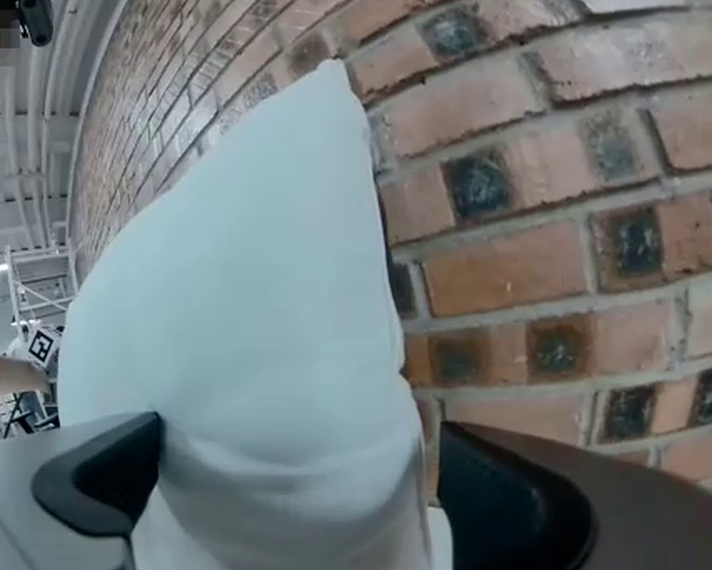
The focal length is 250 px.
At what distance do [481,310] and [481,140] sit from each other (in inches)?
4.61

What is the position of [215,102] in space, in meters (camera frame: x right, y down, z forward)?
(-0.175, -0.255, 0.267)

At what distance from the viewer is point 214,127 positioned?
27.6 cm

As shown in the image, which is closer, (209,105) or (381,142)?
(381,142)

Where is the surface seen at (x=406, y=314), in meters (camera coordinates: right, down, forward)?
(0.041, 0.023, 0.207)

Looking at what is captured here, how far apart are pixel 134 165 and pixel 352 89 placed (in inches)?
22.91

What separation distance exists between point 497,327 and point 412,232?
0.092 m

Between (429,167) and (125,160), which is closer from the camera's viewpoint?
(429,167)

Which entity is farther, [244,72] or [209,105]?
[209,105]

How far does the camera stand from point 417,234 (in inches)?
7.59

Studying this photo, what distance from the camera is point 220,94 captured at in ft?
0.854

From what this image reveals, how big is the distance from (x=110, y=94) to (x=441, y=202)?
1151 millimetres

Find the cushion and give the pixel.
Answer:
(245, 364)

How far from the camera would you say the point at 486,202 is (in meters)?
0.168

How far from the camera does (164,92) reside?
327 millimetres

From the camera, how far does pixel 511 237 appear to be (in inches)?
6.46

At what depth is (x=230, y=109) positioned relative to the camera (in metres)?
0.257

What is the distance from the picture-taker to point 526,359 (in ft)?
0.554
